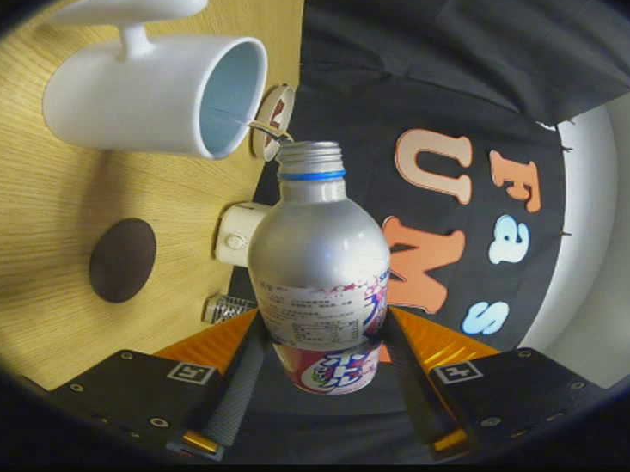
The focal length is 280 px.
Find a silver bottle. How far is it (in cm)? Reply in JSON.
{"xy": [321, 256], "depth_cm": 9.9}
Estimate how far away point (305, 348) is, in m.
0.112
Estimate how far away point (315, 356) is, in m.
0.114
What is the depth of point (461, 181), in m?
0.826
